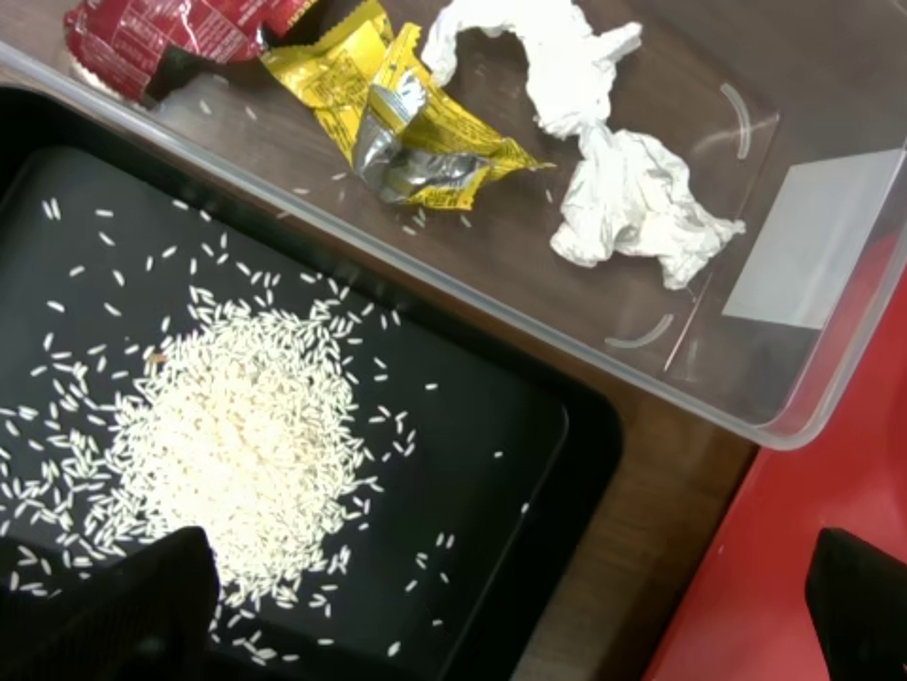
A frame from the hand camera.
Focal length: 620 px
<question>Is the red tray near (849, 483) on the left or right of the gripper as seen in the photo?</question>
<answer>right</answer>
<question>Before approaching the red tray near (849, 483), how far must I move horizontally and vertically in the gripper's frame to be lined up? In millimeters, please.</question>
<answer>right: 193 mm, down: 156 mm</answer>
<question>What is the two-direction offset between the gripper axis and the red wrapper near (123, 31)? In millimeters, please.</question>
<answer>left: 137 mm, up: 77 mm</answer>
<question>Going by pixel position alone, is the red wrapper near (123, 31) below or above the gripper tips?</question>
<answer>above</answer>
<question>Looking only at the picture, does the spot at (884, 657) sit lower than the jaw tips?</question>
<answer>yes</answer>
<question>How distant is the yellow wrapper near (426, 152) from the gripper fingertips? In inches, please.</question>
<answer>7.6 in</answer>
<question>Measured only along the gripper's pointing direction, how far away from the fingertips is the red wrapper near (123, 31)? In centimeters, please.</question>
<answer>16.7 cm</answer>
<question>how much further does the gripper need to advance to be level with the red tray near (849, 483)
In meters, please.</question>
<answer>0.211 m</answer>
